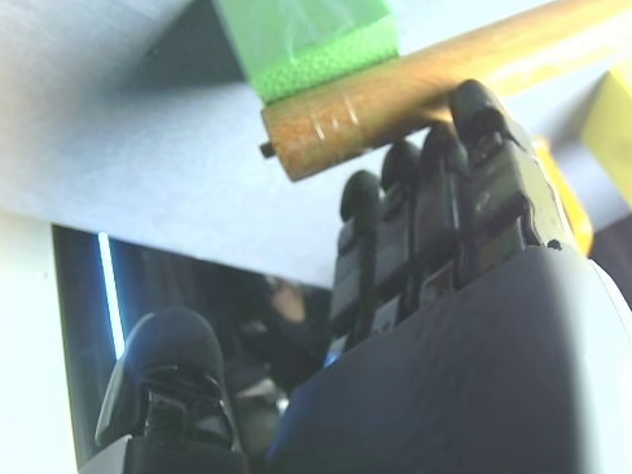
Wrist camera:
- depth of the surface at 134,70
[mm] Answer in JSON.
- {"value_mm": 221}
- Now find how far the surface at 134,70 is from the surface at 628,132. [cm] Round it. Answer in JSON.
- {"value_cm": 40}
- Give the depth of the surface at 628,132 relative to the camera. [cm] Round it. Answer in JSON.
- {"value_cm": 36}
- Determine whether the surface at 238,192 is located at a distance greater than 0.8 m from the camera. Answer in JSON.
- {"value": false}
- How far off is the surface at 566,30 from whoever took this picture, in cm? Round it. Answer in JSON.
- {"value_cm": 16}
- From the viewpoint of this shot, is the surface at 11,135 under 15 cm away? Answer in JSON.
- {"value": false}
